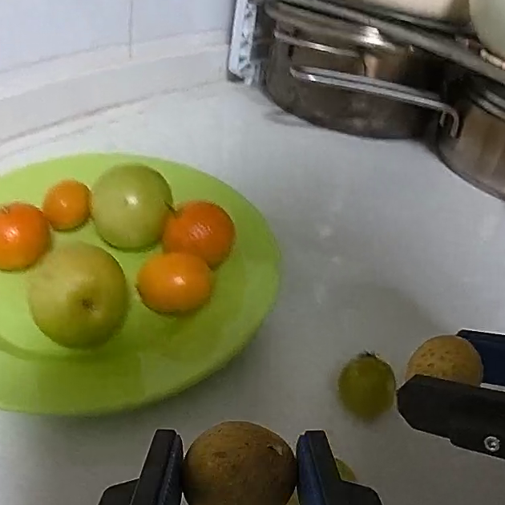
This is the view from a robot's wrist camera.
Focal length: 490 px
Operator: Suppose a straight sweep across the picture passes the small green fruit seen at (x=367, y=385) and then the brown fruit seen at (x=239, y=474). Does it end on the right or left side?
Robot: left
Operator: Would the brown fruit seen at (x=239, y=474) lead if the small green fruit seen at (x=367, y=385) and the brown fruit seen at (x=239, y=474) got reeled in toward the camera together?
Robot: yes
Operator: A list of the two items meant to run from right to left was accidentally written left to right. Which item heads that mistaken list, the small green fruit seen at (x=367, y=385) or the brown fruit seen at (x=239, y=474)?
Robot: the brown fruit
